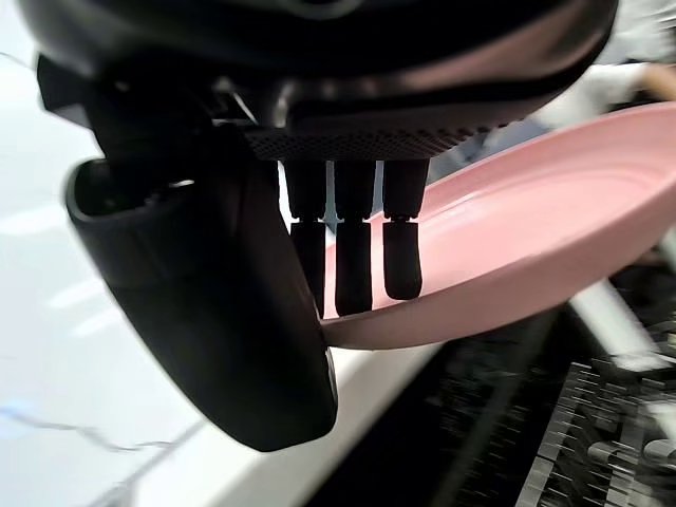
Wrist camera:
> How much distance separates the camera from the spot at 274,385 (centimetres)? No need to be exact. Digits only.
6
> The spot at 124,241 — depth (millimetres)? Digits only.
46
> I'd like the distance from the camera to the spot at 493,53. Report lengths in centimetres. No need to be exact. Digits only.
4
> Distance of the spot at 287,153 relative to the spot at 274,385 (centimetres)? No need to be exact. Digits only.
5
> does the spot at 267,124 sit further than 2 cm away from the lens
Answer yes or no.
yes
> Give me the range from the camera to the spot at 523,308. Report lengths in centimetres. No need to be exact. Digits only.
8
